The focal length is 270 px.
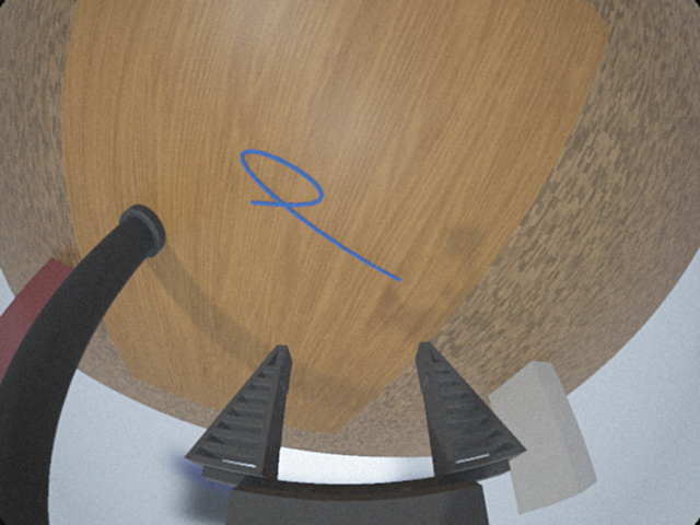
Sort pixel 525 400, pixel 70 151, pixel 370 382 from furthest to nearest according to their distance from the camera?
1. pixel 525 400
2. pixel 370 382
3. pixel 70 151

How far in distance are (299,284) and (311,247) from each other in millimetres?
72

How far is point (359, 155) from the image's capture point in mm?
293

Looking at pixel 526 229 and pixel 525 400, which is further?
pixel 525 400

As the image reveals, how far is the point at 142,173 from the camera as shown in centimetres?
28.9

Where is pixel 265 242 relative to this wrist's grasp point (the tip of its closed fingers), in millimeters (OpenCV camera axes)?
(-120, -77, 222)

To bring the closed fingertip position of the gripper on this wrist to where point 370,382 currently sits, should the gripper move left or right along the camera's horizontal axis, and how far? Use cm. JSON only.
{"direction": "right", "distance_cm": 4.5}

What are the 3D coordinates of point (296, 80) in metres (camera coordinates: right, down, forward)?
(-0.057, -0.196, 0.240)

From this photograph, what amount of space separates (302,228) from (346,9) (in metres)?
0.275

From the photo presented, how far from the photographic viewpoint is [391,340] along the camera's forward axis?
1.606 ft

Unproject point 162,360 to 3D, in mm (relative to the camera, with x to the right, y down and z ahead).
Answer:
(-506, 264, 570)

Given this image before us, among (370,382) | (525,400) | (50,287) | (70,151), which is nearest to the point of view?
(70,151)

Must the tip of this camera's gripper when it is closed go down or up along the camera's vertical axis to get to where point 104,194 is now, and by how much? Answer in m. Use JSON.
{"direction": "up", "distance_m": 0.161}

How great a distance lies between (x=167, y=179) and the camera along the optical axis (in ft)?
0.980

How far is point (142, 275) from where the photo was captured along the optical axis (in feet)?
1.302

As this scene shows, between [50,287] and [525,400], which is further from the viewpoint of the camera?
[525,400]

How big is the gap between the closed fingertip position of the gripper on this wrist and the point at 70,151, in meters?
0.535

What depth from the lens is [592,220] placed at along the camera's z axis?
1.212 metres

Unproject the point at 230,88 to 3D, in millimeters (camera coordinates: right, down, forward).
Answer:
(-135, -197, 239)

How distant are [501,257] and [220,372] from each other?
146.9 cm

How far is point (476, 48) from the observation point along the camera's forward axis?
0.210 m

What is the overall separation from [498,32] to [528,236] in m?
1.398

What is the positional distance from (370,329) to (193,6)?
1.822 ft

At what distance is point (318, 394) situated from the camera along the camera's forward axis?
0.623 metres

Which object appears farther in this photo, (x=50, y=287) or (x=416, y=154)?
(x=50, y=287)

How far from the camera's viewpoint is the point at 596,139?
3.012 ft

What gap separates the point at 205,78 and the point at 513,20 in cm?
36.7
